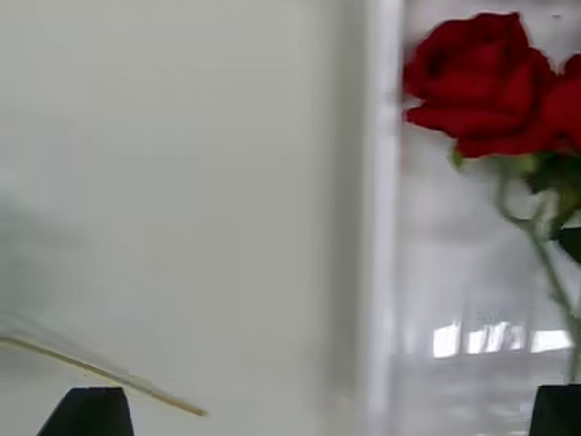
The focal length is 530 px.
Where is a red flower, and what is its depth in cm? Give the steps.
Position in the image: (486, 84)
Endpoints: (404, 85), (550, 85)
Size in the image = 550 - 404 = 146 px
True size ≈ 7.5 cm
Distance from the camera = focal length × true size / size in the image = 530 × 7.5 / 146 = 27.2 cm
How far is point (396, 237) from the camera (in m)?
0.344
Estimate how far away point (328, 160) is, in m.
0.341
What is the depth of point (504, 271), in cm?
35.8
